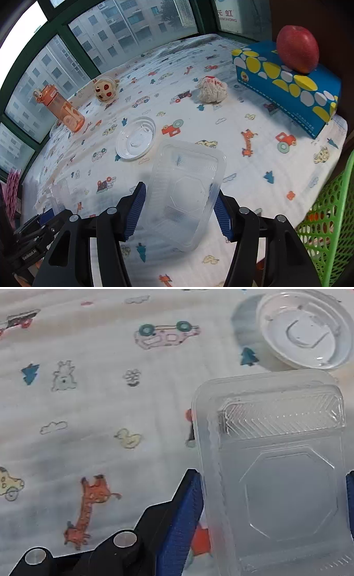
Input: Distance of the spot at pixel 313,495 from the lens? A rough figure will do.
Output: 134 millimeters
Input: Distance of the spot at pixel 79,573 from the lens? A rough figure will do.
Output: 80 millimeters
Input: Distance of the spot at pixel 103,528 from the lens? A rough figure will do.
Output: 195 millimeters
